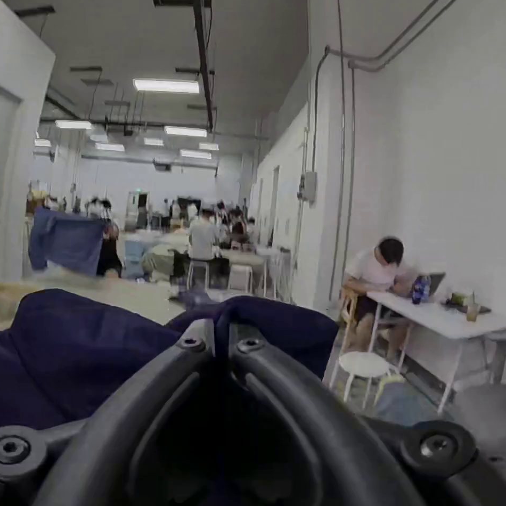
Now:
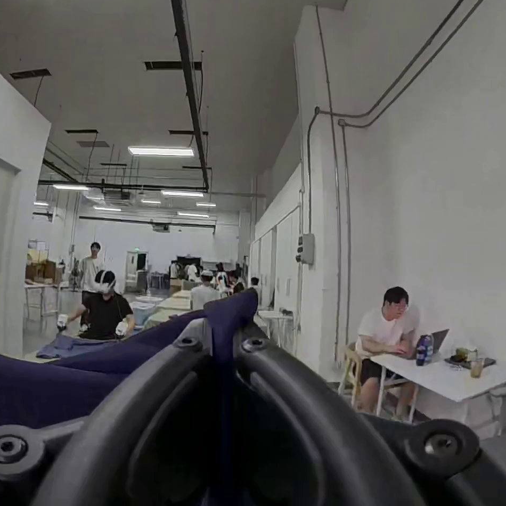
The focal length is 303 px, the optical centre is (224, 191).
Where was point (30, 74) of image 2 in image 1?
[34, 12]
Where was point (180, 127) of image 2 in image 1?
[187, 65]
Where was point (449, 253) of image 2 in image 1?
[451, 199]
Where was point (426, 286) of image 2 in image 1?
[426, 232]
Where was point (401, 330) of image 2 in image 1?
[397, 275]
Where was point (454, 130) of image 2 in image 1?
[464, 77]
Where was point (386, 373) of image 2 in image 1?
[381, 310]
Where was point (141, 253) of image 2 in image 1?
[143, 194]
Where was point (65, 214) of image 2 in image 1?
[67, 153]
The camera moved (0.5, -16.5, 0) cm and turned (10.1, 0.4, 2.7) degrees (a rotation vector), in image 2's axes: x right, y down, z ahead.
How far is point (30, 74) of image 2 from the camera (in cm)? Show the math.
In image 1: (34, 12)
Lens distortion: too large to triangulate
Estimated depth ≈ 570.4 cm
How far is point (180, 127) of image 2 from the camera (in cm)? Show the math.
In image 1: (187, 65)
Lens distortion: too large to triangulate
Estimated depth ≈ 839.3 cm
